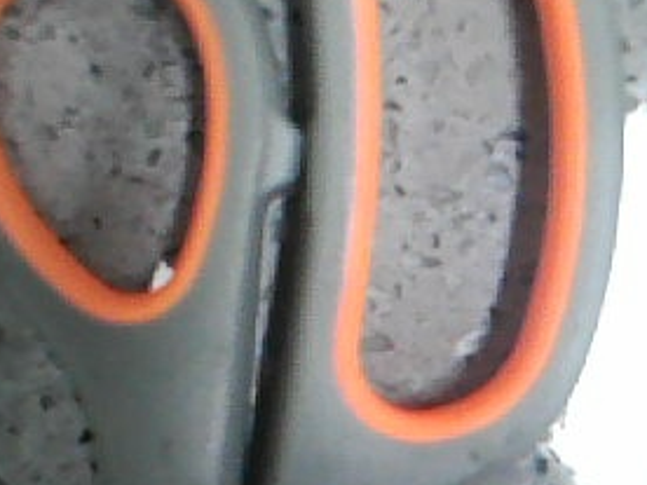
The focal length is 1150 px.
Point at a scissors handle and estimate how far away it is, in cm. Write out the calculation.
Pixel: (352, 460)
Edges: (292, 285), (595, 309)
Size in pixels = √((595 - 292)² + (309 - 285)²) = 304 px
Real size ≈ 3.3 cm
Distance from the camera = focal length · real size / size in pixels = 1150 · 3.3 / 304 = 12.5 cm
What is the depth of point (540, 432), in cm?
12.5
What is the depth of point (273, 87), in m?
0.126
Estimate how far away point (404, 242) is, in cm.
13.5
